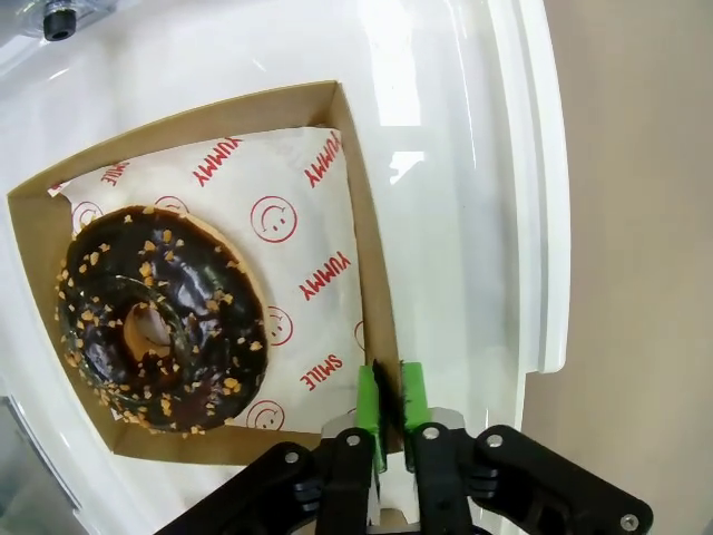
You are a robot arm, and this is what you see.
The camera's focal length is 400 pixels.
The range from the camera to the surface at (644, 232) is 14.9 cm.
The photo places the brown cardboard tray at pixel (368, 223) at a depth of 13.6 cm.
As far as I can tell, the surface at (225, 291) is 13.1 cm from the camera.
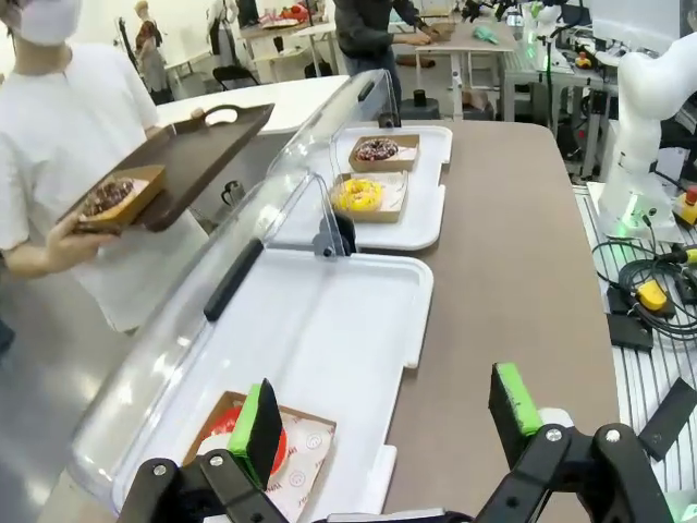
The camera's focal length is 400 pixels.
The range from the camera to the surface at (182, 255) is 83.9 cm.
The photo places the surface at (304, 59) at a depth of 384.3 cm.
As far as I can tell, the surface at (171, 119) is 151.6 cm from the camera.
